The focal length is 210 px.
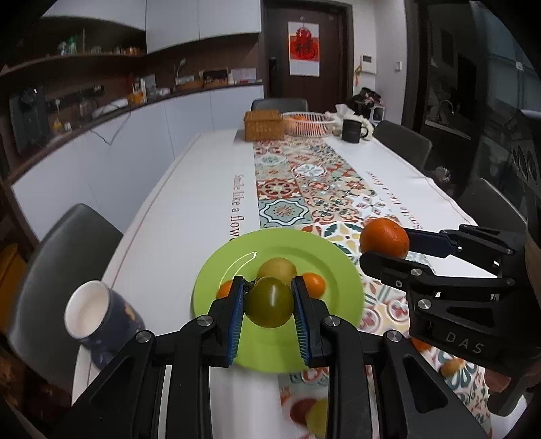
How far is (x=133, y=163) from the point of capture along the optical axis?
1.06 m

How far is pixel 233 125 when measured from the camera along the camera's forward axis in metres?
1.69

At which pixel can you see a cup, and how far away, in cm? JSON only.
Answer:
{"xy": [101, 317], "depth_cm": 14.7}

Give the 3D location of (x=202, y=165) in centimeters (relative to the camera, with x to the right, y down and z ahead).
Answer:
(-20.9, -20.3, 61.8)

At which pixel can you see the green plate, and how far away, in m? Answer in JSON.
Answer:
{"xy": [342, 280], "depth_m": 0.262}

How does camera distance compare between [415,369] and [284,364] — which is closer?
[415,369]

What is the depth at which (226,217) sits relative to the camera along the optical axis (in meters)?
0.40

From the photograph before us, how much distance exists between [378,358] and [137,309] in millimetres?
304

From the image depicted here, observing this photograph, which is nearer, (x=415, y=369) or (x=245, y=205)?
(x=415, y=369)

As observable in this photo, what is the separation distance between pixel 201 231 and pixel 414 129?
203.4cm

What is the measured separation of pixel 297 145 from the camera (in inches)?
28.72

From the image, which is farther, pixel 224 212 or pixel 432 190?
pixel 432 190

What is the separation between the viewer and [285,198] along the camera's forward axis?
17.55 inches

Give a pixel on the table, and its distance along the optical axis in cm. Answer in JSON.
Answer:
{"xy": [189, 188], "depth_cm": 50.5}

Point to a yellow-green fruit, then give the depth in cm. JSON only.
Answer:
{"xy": [277, 268], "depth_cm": 24.0}

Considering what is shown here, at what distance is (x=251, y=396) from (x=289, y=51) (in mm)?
2498

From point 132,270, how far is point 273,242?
250 mm

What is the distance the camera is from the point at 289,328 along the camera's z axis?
8.87 inches

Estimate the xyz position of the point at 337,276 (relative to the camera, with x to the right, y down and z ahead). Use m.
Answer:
(0.095, 0.063, 0.269)

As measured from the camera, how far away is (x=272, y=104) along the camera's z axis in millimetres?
1138

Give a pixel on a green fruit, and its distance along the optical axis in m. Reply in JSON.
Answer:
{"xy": [269, 301], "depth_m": 0.103}

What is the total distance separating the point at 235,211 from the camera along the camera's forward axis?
41.8cm
